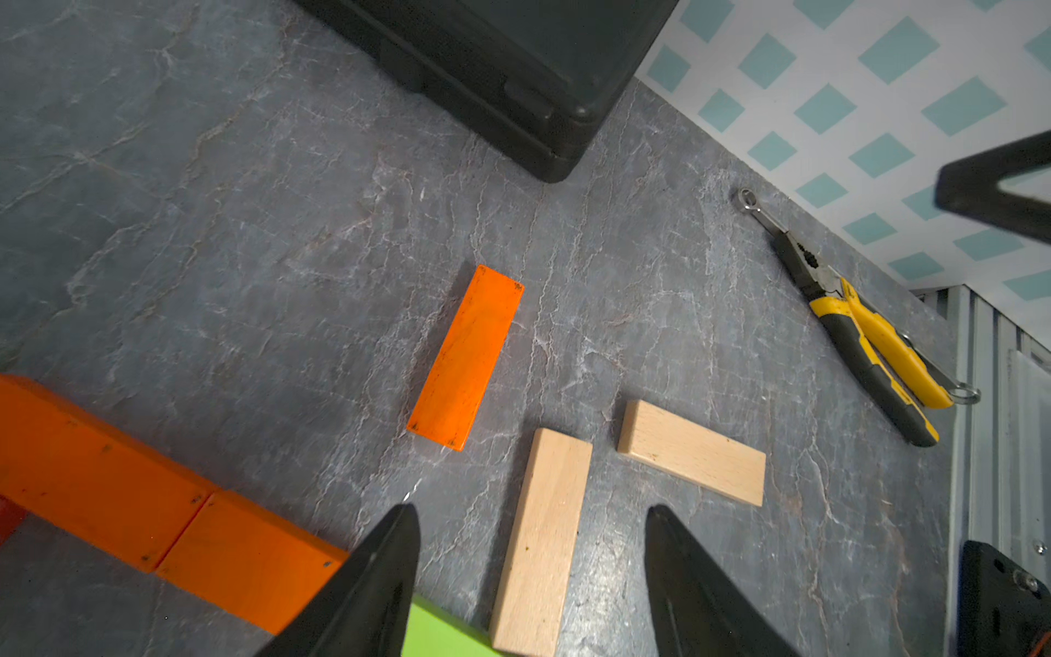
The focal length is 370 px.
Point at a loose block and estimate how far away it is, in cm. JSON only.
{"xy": [465, 358], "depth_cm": 18.8}
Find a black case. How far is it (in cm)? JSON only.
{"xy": [499, 73], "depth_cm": 20.3}
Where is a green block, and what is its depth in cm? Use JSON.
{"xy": [439, 632], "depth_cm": 15.6}
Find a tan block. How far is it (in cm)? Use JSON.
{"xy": [542, 540], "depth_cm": 17.8}
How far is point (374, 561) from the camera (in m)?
0.075
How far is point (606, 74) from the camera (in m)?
0.201
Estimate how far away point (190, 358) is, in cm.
16.7
